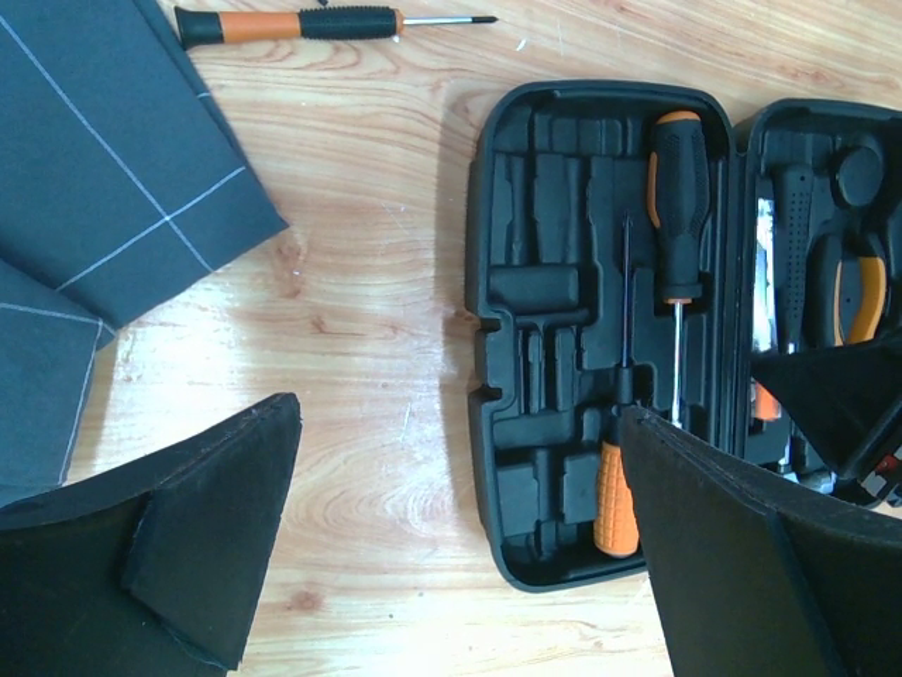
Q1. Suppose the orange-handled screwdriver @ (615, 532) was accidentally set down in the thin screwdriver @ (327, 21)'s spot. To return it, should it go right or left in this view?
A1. Right

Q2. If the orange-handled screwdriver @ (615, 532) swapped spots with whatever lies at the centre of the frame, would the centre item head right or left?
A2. Right

